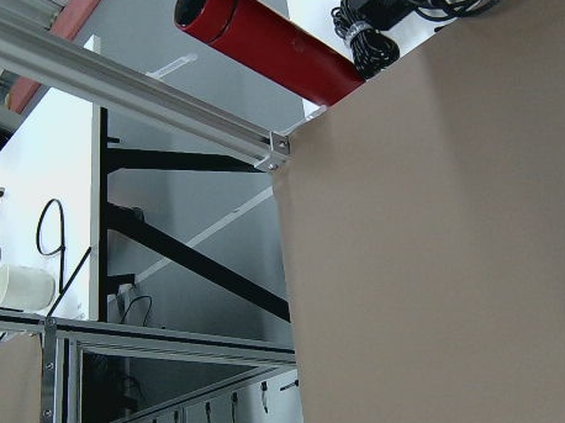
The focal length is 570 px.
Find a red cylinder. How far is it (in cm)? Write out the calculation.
Pixel: (268, 35)
Endpoints: (250, 68), (284, 17)
Size in pixels = √((284 − 250)² + (68 − 17)²) = 61 px
Real size ≈ 6.5 cm
Depth = focal length × real size / size in pixels = 570 × 6.5 / 61 = 60.7 cm
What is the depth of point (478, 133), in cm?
51.4
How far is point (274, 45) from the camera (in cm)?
61.7
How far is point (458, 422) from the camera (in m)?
0.490
